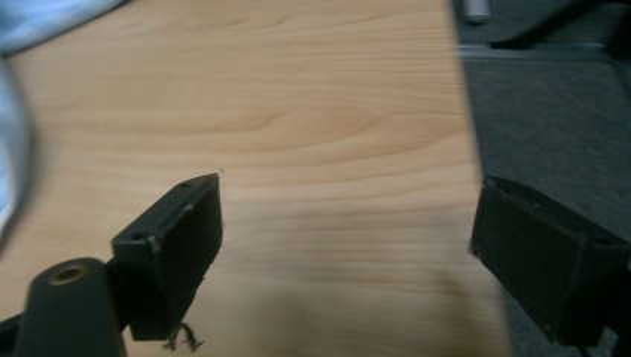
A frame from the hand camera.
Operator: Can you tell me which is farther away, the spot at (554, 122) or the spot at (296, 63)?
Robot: spot at (554, 122)
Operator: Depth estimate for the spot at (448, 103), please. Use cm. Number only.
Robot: 16.1
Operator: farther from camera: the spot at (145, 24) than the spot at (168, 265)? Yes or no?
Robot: Yes.
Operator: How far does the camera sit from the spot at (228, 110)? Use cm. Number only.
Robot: 17.7
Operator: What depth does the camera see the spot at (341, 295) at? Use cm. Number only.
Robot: 11.3
